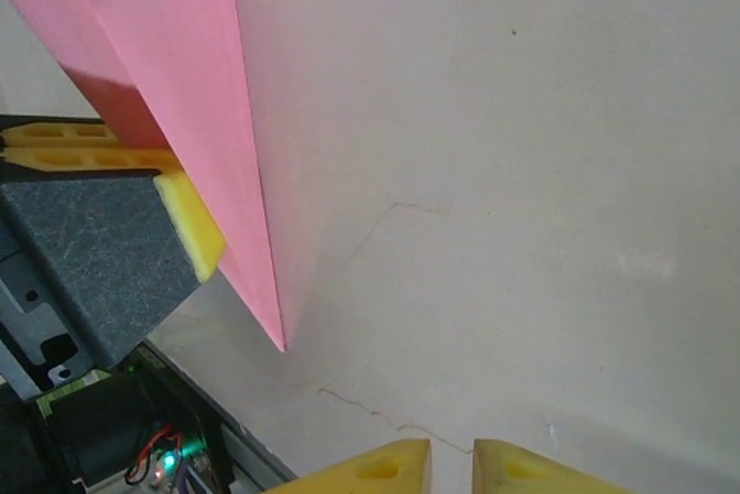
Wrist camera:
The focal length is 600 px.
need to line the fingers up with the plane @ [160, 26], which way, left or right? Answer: Left
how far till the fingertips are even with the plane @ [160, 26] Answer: 0.091 m
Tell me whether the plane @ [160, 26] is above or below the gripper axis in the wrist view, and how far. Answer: Up: 0.056 m
